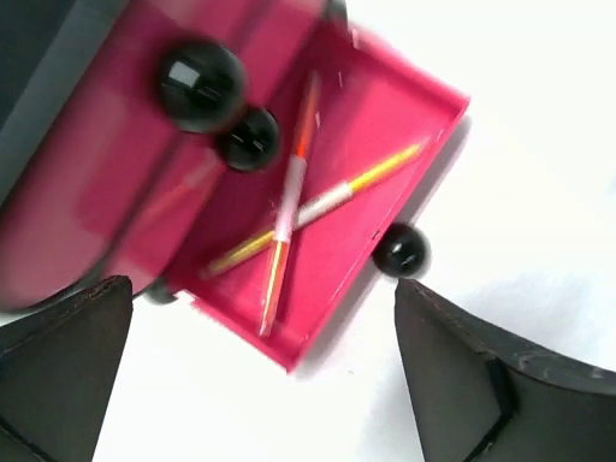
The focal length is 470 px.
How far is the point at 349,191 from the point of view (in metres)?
0.272

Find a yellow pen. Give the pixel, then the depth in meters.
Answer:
(377, 175), 0.273 meters

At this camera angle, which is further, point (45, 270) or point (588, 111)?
point (588, 111)

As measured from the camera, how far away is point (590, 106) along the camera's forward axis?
0.899ft

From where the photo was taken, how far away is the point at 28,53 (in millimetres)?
115

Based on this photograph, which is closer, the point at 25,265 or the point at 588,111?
the point at 25,265

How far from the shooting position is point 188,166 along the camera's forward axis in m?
0.193

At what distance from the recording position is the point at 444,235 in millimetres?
278

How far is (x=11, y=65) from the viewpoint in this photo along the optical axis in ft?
0.380

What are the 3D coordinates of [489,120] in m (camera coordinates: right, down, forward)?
(0.105, -0.064, 0.281)

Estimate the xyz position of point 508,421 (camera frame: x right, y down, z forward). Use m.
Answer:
(0.032, 0.031, 0.077)

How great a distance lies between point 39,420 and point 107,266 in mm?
94

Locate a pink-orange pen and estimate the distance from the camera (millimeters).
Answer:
[289, 201], 272 millimeters

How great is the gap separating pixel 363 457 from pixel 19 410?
22.8cm

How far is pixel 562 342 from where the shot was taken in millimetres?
264

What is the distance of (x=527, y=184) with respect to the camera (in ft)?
0.901

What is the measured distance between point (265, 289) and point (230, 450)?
102mm

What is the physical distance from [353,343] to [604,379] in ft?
0.696

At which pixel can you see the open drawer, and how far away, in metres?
[383,111], 0.283 metres
